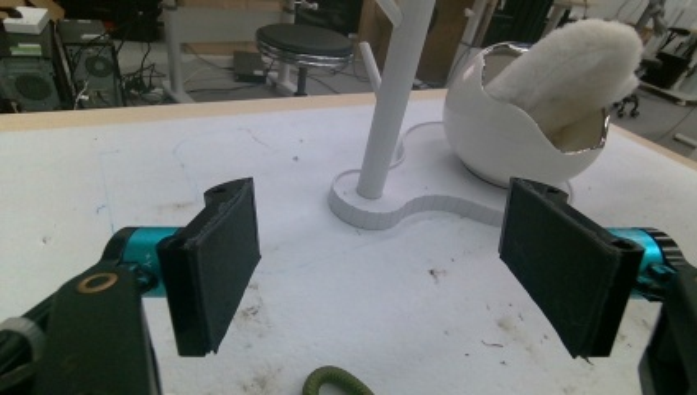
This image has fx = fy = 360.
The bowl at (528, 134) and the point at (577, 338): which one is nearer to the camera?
The point at (577, 338).
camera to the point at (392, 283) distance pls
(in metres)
0.219 m.
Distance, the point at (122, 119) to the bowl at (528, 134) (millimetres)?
338 mm.
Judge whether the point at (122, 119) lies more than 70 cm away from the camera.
No.
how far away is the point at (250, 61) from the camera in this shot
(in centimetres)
213.2 cm.
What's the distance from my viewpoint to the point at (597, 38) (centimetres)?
23.2 cm.
